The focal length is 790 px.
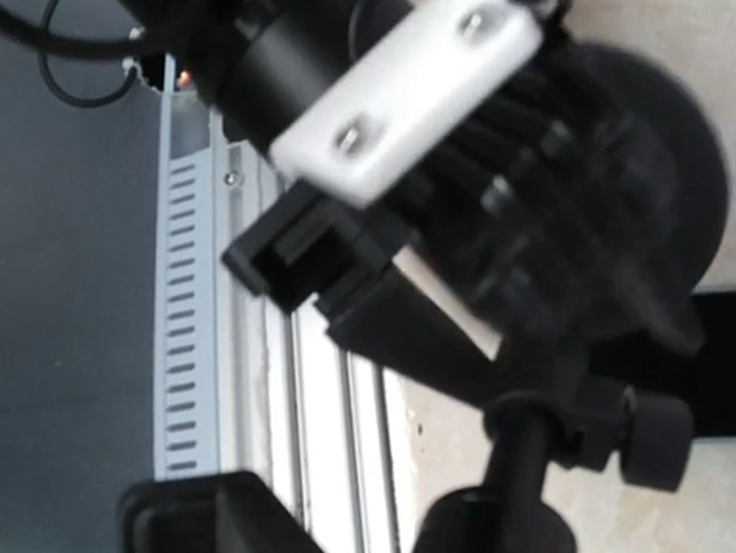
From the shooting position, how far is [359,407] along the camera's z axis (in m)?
0.393

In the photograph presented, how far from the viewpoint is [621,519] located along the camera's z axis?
13.25 inches

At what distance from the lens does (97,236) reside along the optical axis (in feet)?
1.593

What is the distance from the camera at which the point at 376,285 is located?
0.585 ft

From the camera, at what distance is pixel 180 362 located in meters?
0.433

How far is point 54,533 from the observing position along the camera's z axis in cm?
41.7

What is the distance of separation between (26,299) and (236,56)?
0.363 metres

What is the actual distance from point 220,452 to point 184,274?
10.9 cm

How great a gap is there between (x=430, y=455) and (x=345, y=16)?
0.246 m

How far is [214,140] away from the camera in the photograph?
484 mm

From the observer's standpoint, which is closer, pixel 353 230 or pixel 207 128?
pixel 353 230

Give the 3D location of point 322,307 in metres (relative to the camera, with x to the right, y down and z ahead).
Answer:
(-0.011, 0.007, 0.191)

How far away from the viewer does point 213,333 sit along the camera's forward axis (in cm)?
43.3

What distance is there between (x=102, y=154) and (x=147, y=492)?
17.12 inches

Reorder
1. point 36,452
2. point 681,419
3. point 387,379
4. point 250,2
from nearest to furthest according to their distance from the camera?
point 681,419 < point 250,2 < point 387,379 < point 36,452

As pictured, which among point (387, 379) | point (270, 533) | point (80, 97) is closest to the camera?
point (270, 533)

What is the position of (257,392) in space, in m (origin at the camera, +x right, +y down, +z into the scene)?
(-0.058, 0.061, 0.412)

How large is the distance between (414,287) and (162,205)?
1.088 feet

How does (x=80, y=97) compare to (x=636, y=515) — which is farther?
(x=80, y=97)

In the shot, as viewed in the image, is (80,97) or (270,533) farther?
(80,97)

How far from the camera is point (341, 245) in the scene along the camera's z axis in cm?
18.8

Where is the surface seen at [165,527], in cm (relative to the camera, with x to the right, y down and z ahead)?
(-3.1, 3.9, 11.6)

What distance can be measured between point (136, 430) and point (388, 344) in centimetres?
28.9
